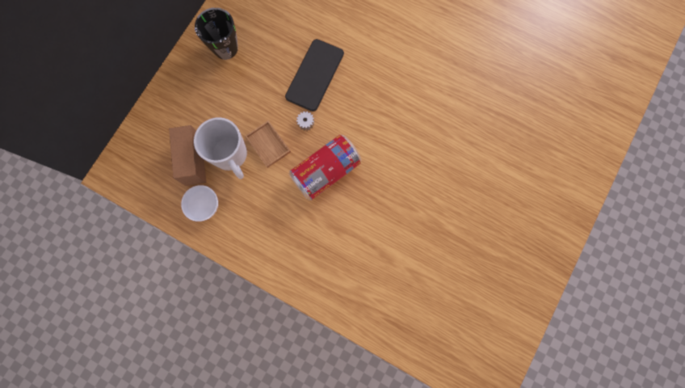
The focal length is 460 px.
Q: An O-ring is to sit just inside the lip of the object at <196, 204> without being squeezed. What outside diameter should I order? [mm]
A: 63 mm.
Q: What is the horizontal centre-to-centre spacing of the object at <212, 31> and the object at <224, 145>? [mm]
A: 219 mm.
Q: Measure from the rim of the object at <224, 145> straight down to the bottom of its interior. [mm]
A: 81 mm.
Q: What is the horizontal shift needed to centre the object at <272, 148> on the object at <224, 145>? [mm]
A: 76 mm.
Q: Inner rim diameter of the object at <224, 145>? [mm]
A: 74 mm.
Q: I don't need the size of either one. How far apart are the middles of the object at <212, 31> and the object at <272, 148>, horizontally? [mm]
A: 222 mm.
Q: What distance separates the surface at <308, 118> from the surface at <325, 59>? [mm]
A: 131 mm.
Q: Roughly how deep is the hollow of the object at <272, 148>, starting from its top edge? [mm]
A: 8 mm.
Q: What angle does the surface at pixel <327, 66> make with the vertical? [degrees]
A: 90°.
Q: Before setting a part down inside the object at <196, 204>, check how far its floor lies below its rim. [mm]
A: 19 mm.
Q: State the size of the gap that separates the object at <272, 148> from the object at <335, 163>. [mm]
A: 42 mm.
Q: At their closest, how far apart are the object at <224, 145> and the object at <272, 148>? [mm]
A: 9 mm.
